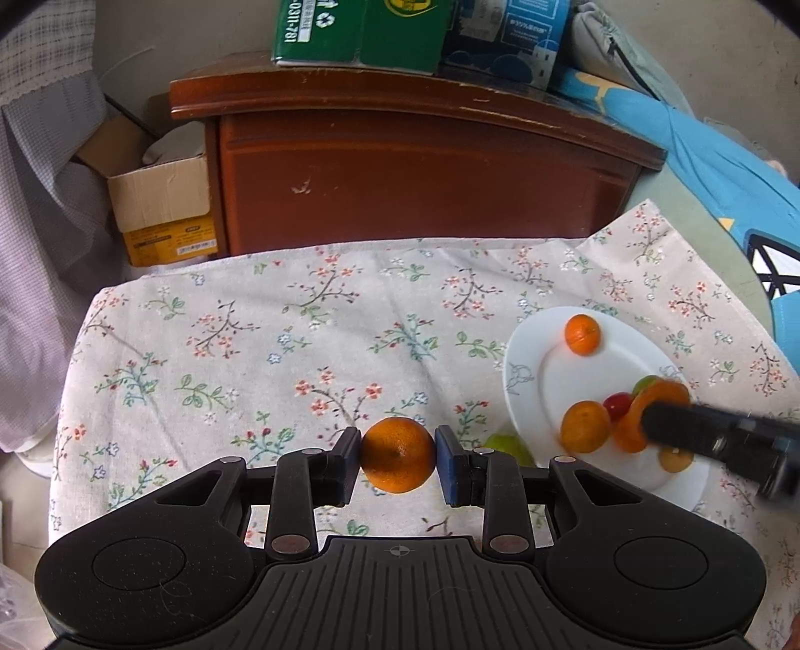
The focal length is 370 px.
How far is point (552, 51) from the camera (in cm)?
36.6
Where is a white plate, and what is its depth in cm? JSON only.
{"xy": [520, 400], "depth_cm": 23.5}
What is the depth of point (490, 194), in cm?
32.4
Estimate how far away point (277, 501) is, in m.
0.08
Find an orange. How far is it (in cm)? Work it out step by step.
Pixel: (398, 455)
Edge pixels: (398, 417), (398, 494)
Apparent span = 494 - 417 = 77 px
Actual span ≈ 3.2 cm
Depth = focal length * actual span / apparent span = 370 * 3.2 / 77 = 15.4 cm
